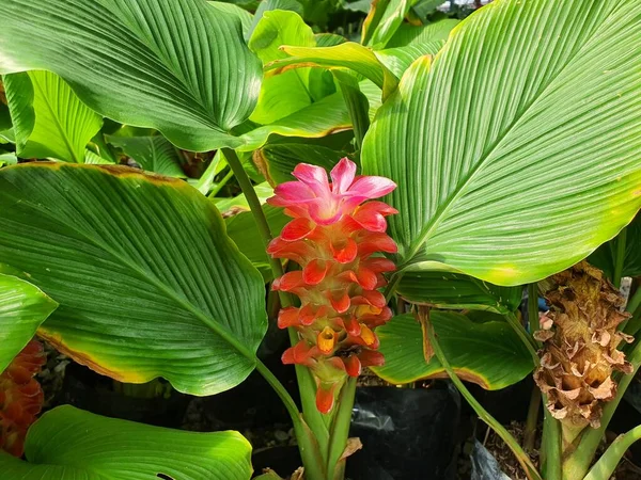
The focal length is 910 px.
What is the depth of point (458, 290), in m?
0.694
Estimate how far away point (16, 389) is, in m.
0.683
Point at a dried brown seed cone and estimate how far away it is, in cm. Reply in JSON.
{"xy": [581, 345], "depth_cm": 65.2}
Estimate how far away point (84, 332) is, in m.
0.614
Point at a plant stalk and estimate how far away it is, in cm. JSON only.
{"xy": [341, 431], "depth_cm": 70.5}
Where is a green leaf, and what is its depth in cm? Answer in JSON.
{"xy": [459, 347], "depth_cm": 77.3}
